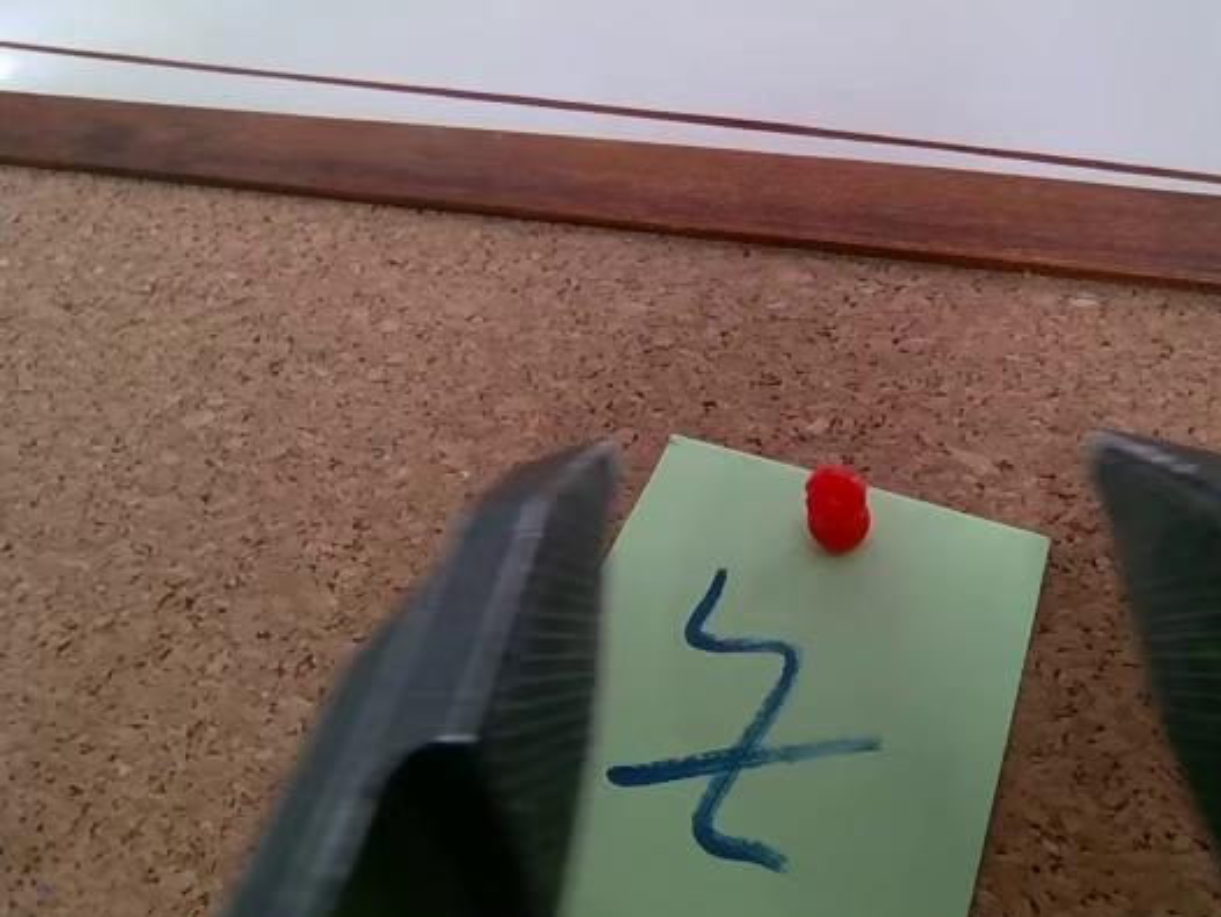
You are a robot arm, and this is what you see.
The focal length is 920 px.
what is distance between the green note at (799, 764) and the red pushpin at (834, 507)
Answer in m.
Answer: 0.030 m
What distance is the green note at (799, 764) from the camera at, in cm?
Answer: 10.0 cm
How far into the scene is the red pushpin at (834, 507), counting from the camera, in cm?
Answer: 11.0 cm
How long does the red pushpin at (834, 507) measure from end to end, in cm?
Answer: 1.1 cm
